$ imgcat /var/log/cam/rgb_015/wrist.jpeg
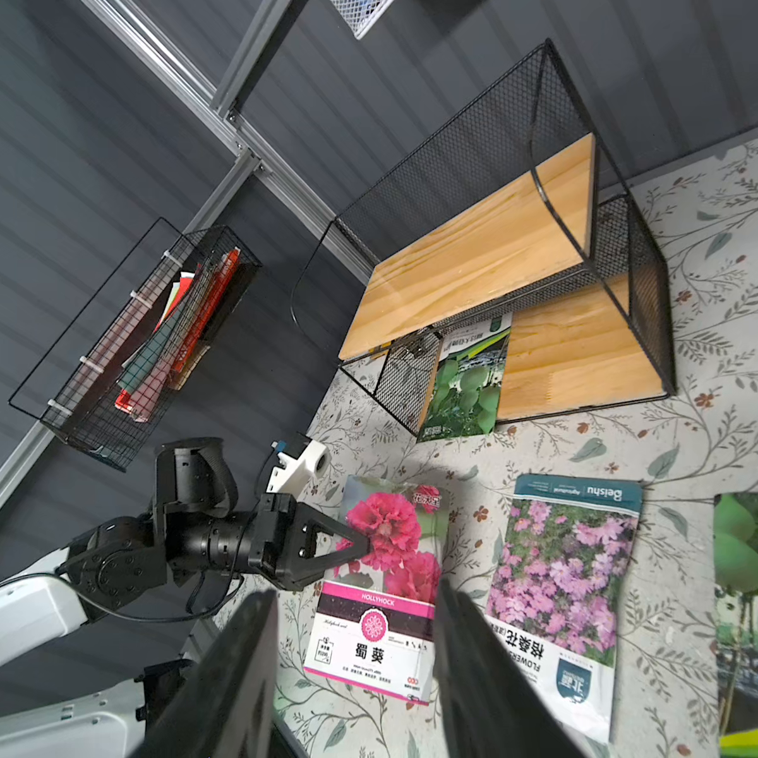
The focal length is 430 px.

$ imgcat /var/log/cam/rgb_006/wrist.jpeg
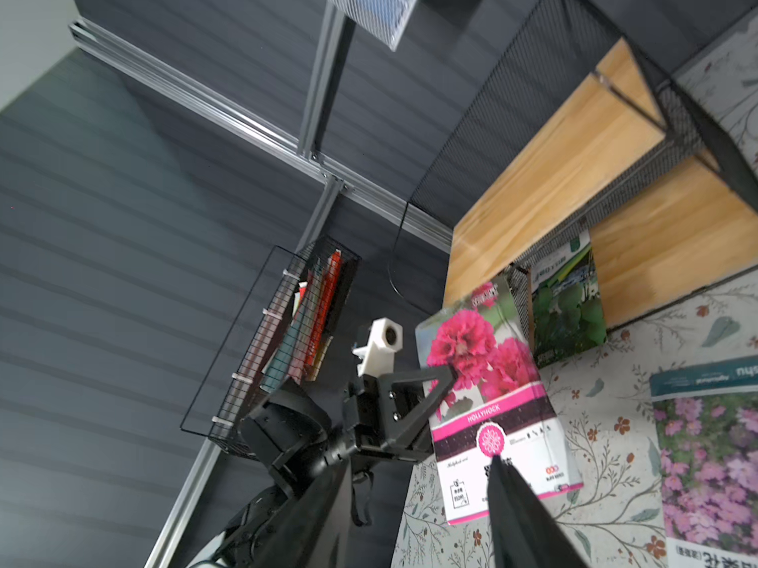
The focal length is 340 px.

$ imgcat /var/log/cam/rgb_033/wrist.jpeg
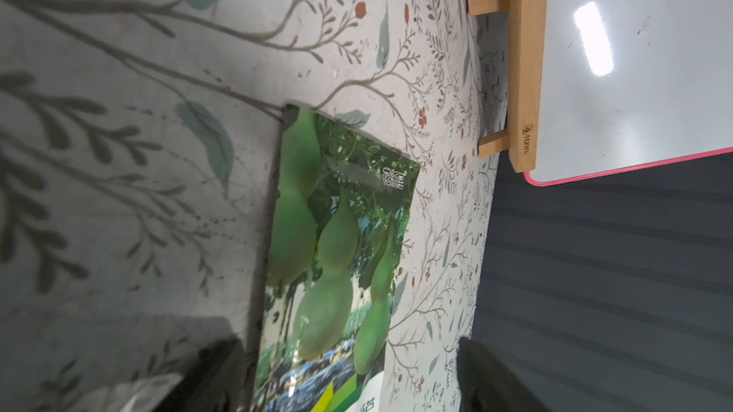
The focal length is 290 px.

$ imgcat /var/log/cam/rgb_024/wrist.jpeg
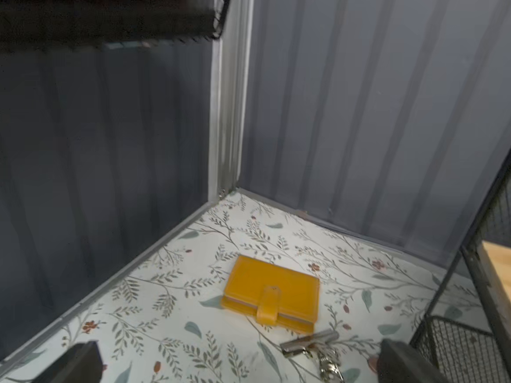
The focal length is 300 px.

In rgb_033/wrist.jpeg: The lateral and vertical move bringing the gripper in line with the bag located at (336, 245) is 0.4 centimeters to the left and 0.6 centimeters up.
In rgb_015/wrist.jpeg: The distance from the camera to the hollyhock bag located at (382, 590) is 38.8 centimeters.
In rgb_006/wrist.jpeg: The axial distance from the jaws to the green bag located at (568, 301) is 35.3 centimeters.
